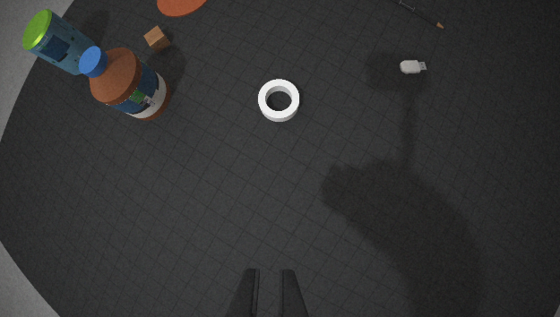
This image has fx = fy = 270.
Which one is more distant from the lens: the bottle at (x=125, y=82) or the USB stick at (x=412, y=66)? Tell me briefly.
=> That would be the USB stick.
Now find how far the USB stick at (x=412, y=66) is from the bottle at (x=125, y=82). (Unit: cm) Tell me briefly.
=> ~35.1 cm
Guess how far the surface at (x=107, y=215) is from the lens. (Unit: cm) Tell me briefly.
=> The surface at (x=107, y=215) sits about 32.4 cm away.
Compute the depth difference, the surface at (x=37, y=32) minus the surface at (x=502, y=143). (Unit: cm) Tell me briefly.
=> I'd say -8.7 cm.
